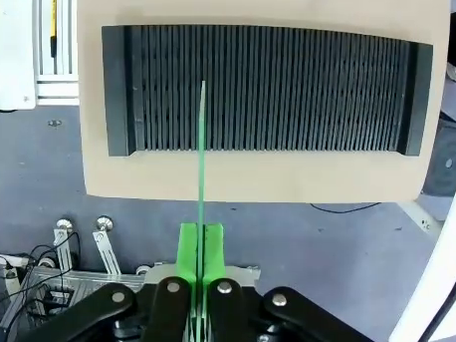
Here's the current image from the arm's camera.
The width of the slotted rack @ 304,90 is 7 in.
